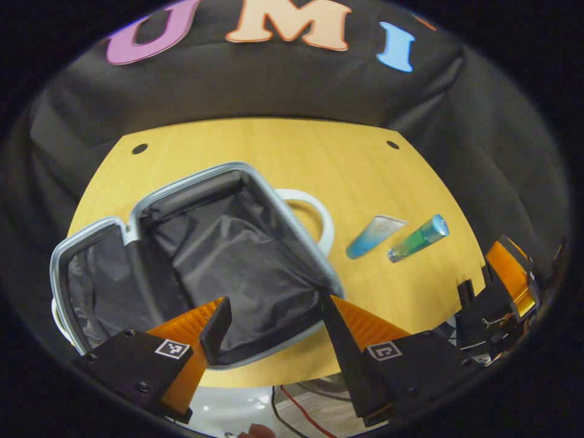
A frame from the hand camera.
| estimated depth of the green-blue bottle at [417, 239] | 26.7 cm |
| depth to the suitcase at [207, 256] | 27.0 cm |
| 3D distance between the blue-tipped tube at [375, 236] and the green-blue bottle at [417, 239] | 8.2 cm |
| the blue-tipped tube at [375, 236] camera range | 26.8 cm |
| measured distance the spot at pixel [139, 232] to the wooden table at [317, 158] | 43.4 cm |
| far object the spot at pixel [301, 205] vs the wooden table at [317, 158] | The wooden table at [317, 158] |
| the spot at pixel [275, 145] depth value | 48.4 cm |
